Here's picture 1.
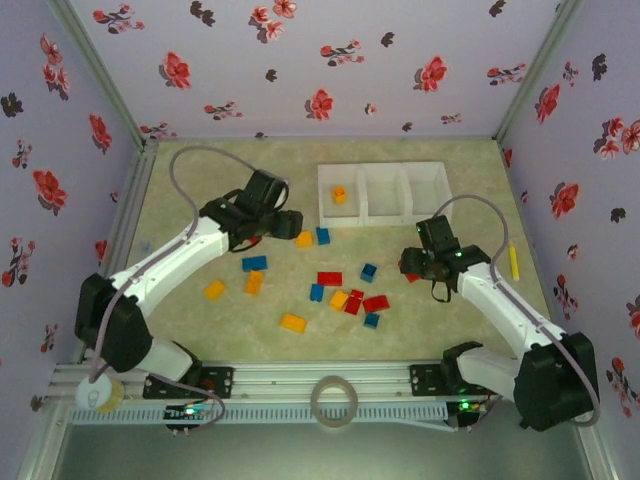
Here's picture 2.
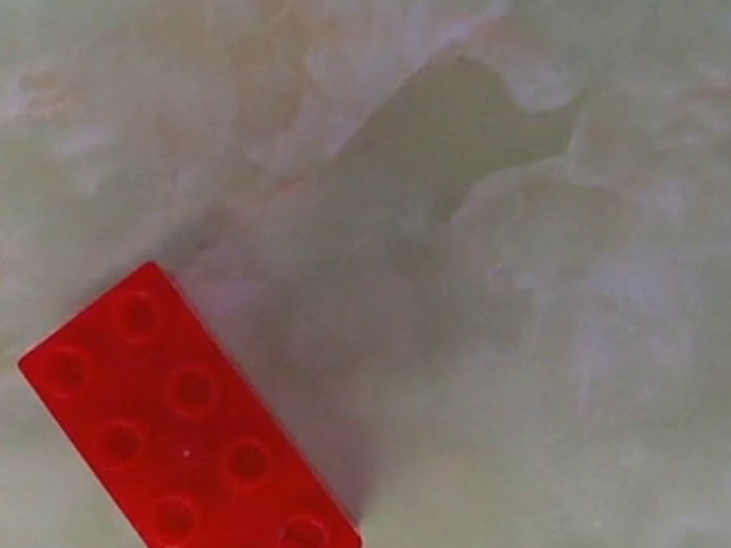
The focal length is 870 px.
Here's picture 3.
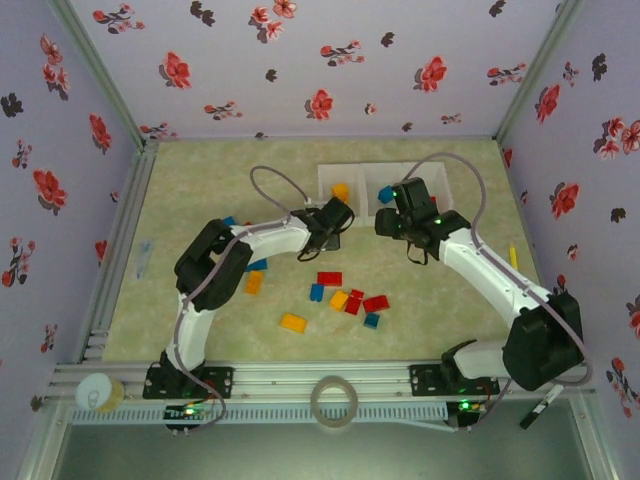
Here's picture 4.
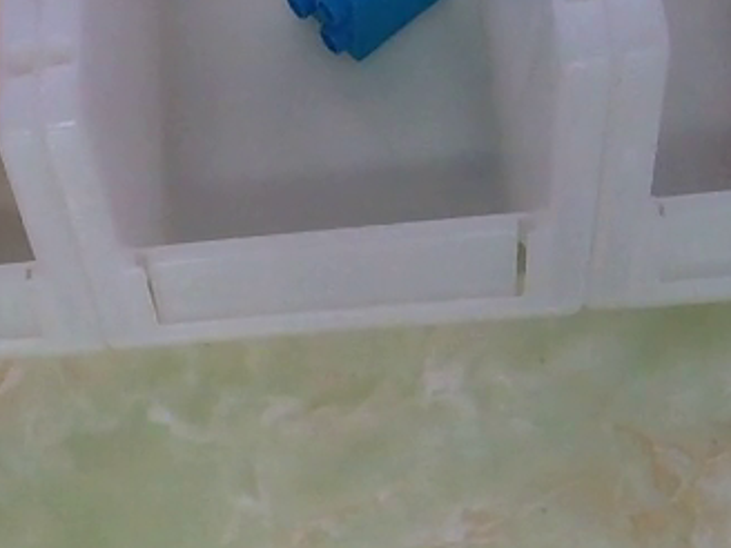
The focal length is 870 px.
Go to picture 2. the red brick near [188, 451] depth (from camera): 0.149 metres
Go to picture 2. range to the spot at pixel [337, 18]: 0.178 metres
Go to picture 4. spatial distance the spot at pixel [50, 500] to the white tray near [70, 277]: 0.075 metres
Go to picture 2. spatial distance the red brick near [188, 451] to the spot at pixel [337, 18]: 0.091 metres
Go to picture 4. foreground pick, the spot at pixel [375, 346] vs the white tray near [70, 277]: the white tray near [70, 277]
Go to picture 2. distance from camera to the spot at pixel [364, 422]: 0.171 metres
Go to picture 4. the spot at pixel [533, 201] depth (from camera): 0.220 metres
